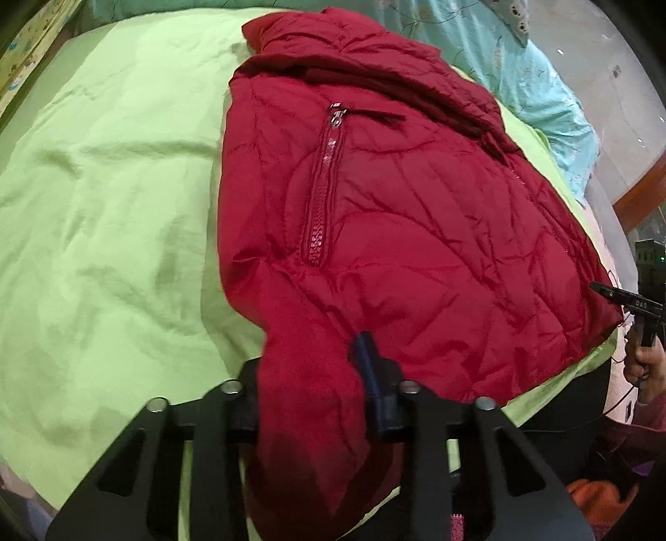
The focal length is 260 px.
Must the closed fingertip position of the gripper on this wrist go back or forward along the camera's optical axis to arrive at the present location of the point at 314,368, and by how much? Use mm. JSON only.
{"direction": "back", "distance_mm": 43}

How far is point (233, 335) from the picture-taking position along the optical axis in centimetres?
12.8

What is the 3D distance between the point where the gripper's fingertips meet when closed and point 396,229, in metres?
0.082

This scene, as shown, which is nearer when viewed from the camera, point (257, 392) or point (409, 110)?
point (257, 392)

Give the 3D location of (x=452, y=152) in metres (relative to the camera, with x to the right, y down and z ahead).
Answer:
(0.144, -0.131, 0.233)

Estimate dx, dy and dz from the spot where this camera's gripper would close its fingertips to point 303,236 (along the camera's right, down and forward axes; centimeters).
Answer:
(-0.9, -5.3, 0.2)

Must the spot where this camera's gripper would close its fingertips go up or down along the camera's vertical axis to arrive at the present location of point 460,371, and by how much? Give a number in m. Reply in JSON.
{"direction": "down", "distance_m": 0.022}

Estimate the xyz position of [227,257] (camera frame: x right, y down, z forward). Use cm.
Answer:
(-4.1, -0.6, 10.8)

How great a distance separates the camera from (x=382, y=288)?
0.414ft

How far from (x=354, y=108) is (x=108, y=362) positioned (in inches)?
10.27

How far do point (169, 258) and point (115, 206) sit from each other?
0.065m

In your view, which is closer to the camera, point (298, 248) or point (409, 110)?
point (298, 248)

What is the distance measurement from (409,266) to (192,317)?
0.126 metres

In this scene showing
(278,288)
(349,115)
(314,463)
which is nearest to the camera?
(314,463)

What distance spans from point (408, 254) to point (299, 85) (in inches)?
7.21

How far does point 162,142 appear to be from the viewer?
154 millimetres

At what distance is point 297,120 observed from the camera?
167 mm

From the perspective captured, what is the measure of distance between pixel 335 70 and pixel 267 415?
0.283 metres

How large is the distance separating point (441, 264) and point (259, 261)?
0.116 metres

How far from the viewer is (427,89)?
228 mm

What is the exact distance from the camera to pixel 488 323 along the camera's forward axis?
0.497 feet

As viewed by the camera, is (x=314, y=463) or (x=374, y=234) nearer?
(x=314, y=463)

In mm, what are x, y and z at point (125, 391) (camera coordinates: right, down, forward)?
(-103, 63, 95)

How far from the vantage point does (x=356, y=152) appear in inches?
6.82

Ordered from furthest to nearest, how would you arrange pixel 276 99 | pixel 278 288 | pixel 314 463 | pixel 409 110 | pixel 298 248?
pixel 409 110 → pixel 276 99 → pixel 298 248 → pixel 278 288 → pixel 314 463

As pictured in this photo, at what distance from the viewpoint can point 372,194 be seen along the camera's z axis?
16.2 cm

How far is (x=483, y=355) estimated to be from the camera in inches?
5.61
